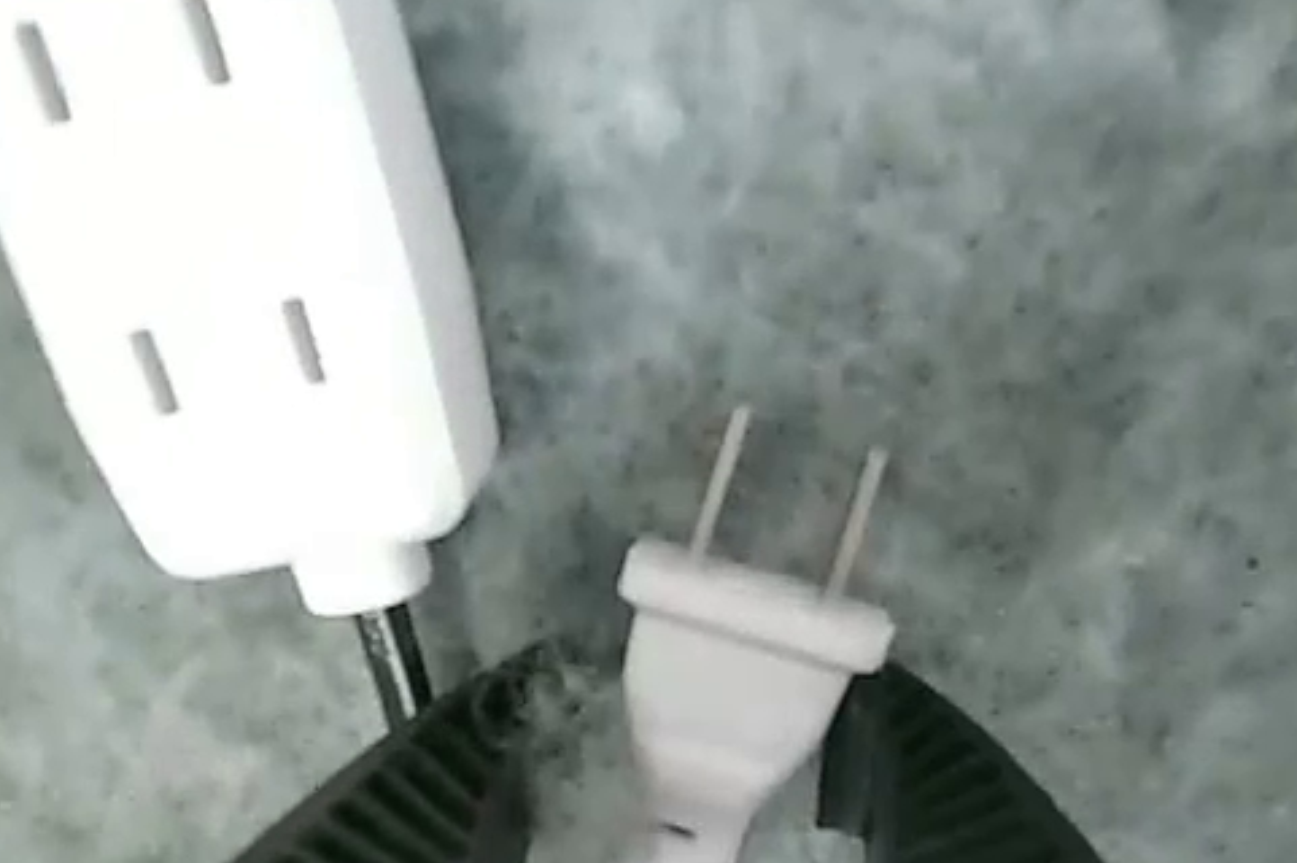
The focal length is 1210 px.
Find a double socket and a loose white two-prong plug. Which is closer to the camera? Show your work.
Double socket: at (208, 219), depth ~ 8.8 cm
Loose white two-prong plug: at (732, 651), depth ~ 11.2 cm
Comparison: 8.8 < 11.2
Closer to the camera: double socket
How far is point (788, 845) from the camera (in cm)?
12.5
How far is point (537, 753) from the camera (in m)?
0.121
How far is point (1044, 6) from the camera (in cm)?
10.1
